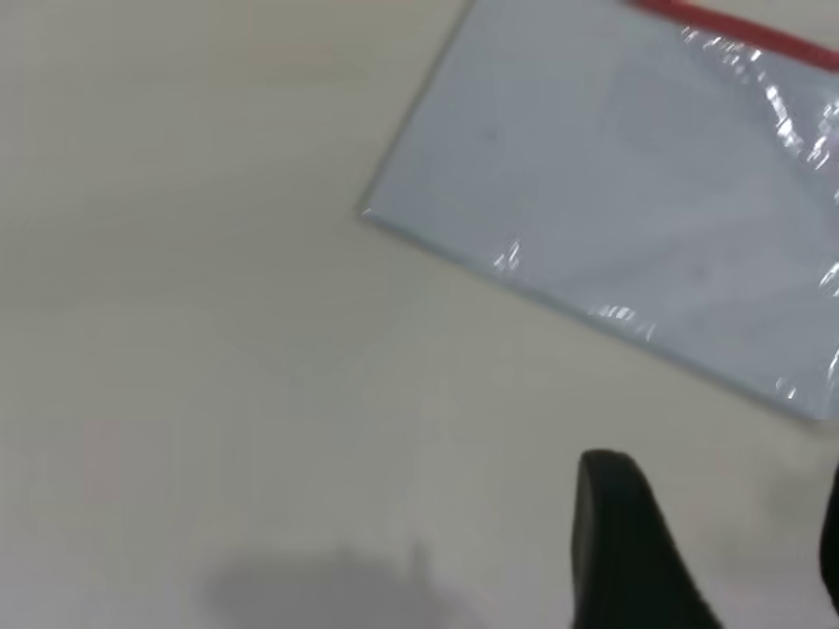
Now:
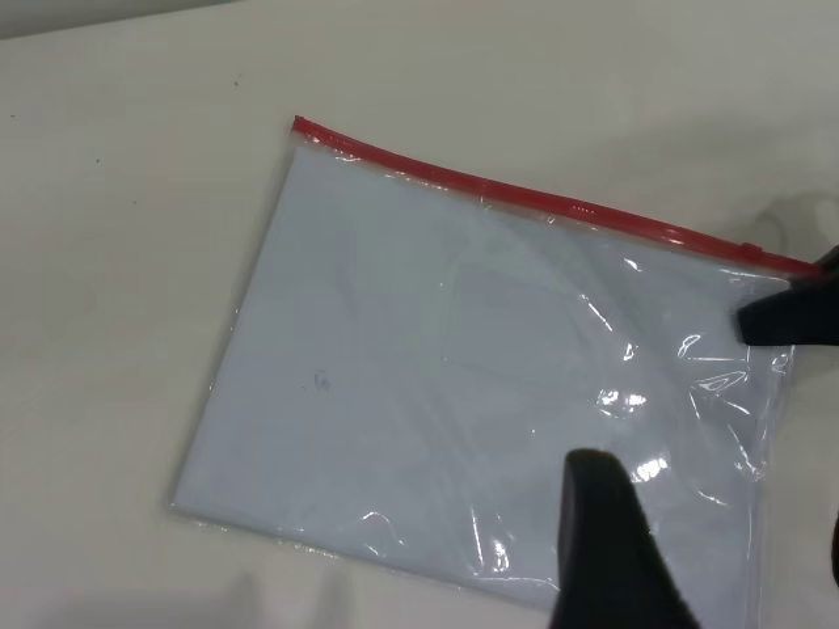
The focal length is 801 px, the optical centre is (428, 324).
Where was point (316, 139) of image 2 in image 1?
out of view
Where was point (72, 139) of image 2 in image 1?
out of view
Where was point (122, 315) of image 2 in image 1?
[328, 77]
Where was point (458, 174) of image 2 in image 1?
out of view
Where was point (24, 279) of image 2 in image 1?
[260, 41]
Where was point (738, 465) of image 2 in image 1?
out of view
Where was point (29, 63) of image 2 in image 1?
out of view
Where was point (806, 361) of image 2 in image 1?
out of view
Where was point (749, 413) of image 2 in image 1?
out of view
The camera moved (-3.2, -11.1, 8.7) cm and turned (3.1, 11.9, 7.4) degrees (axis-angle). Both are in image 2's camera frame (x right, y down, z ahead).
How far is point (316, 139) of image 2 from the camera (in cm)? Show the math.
Same point in image 1: out of view, so can't triangulate
Depth ≈ 47.2 cm
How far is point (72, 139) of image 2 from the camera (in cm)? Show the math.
Same point in image 1: out of view, so can't triangulate
Depth ≈ 44.0 cm
